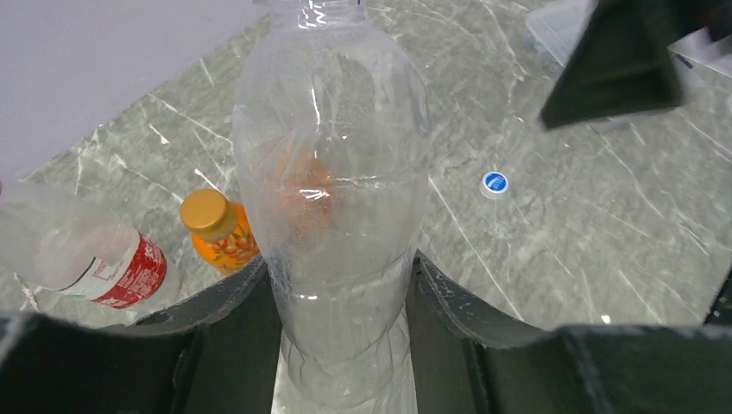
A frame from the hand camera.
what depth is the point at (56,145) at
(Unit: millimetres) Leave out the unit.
484
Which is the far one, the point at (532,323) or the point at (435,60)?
point at (435,60)
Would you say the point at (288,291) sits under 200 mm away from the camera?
Yes.
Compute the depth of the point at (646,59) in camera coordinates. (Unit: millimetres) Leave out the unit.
185
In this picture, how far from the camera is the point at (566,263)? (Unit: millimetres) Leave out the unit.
406
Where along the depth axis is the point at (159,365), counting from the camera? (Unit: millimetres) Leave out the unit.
52
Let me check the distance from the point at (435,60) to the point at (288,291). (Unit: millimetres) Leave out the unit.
516
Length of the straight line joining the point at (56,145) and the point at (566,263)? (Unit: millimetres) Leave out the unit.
648
